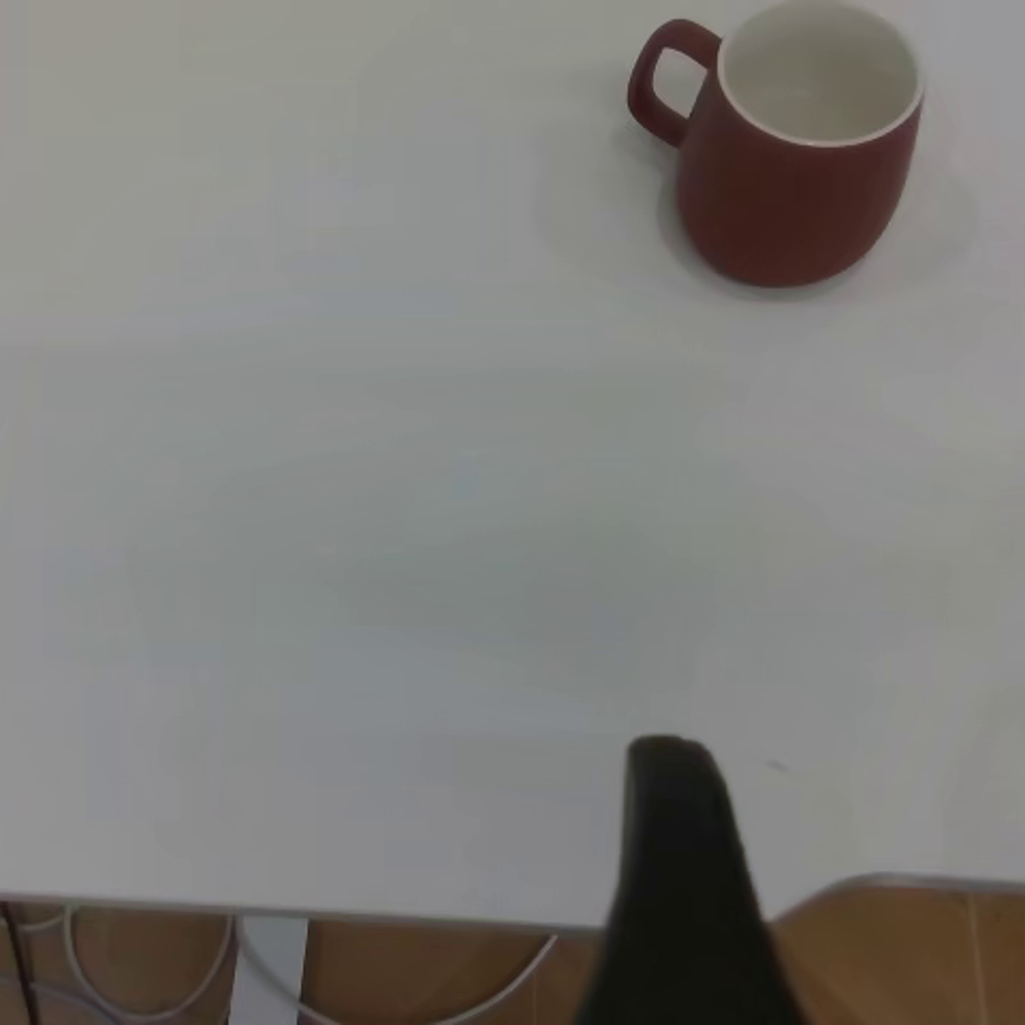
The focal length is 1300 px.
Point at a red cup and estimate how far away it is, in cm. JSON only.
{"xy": [791, 182], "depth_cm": 50.0}
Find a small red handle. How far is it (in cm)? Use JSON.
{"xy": [682, 37], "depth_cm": 53.5}
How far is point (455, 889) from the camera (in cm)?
45.6
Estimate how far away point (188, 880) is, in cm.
45.9
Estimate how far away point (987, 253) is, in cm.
57.0
